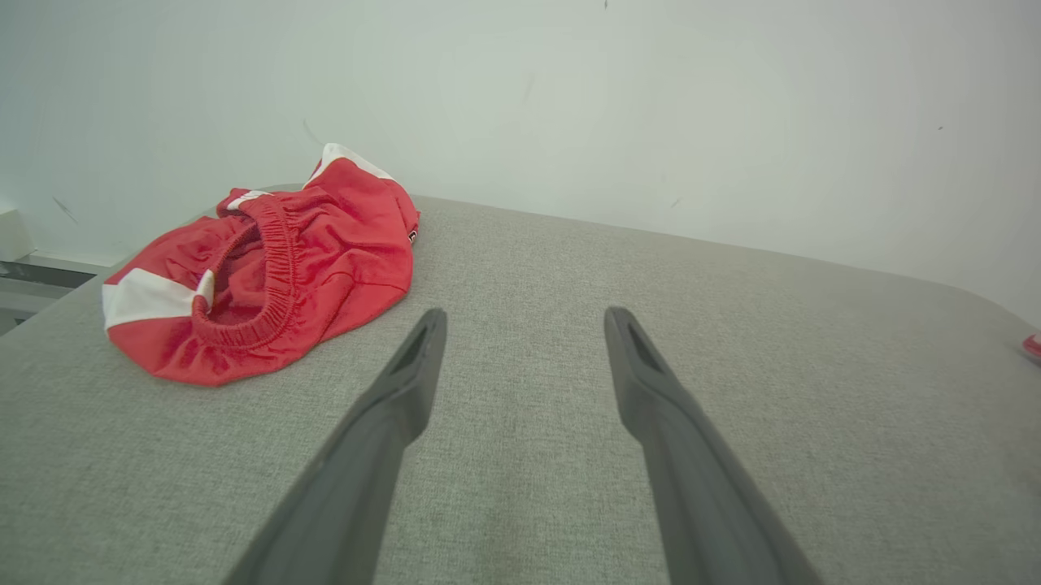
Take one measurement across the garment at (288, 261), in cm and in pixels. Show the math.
Actual size: about 23.1 cm
Endpoints: (122, 350), (409, 197)
Apparent size = sqrt((409 - 122)^2 + (350 - 197)^2) = 325 px
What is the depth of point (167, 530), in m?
0.156
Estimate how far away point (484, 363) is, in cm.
24.1
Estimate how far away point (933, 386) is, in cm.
29.2
